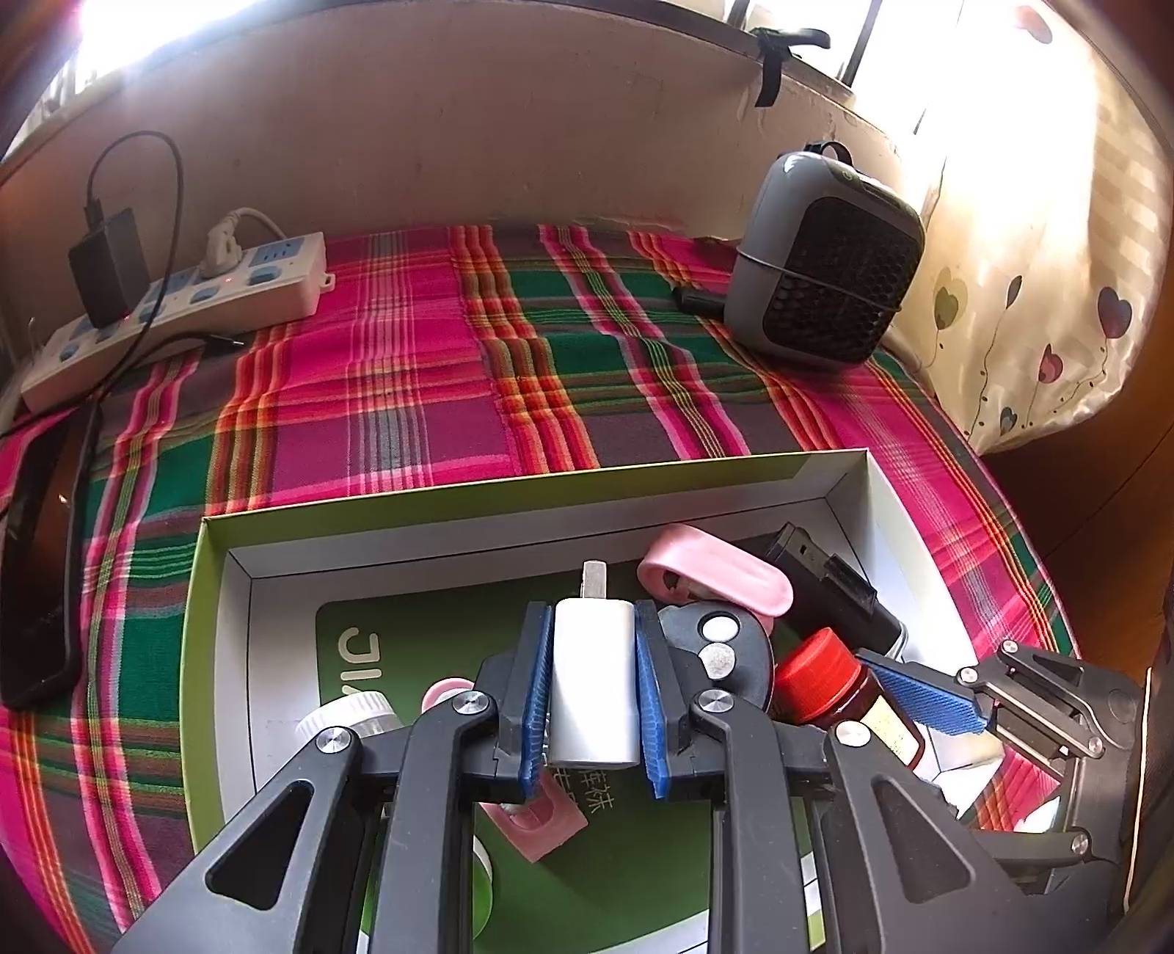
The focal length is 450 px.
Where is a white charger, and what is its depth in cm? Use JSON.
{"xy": [593, 677], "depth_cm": 9.5}
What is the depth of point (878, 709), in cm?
10.3
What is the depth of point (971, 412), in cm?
36.8
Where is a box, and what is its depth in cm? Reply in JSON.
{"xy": [393, 594], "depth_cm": 13.1}
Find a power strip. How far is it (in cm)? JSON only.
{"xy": [279, 279], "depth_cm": 18.2}
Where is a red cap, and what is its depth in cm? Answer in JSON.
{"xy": [821, 671], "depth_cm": 11.3}
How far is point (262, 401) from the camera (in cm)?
15.9
